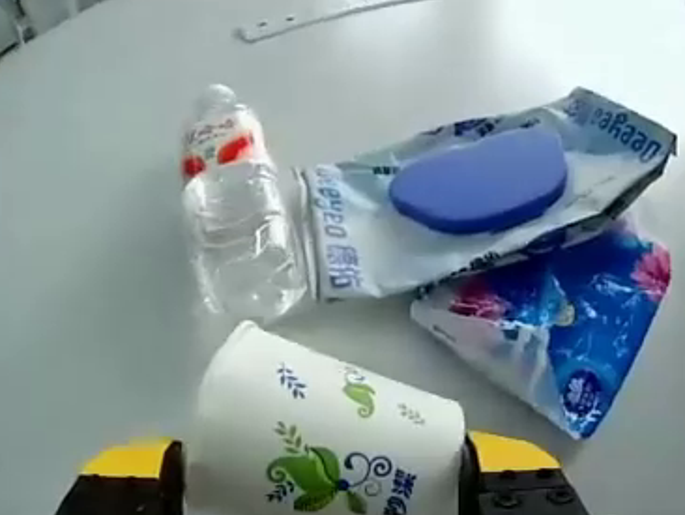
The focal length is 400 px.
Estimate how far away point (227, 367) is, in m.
0.11
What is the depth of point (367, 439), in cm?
10.4
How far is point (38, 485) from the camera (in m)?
0.16
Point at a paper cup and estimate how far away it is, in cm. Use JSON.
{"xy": [315, 441], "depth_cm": 10.2}
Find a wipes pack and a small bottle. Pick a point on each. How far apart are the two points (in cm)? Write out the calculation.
Wipes pack: pixel (369, 251), depth ≈ 20.2 cm
Small bottle: pixel (244, 248), depth ≈ 18.5 cm
Offset in the image plane ≈ 6.1 cm
Depth offset = 20.2 - 18.5 = 1.7 cm
Straight-line distance = sqrt(offset in the image plane^2 + depth offset^2) = sqrt(6.1^2 + 1.7^2) = 6.3 cm
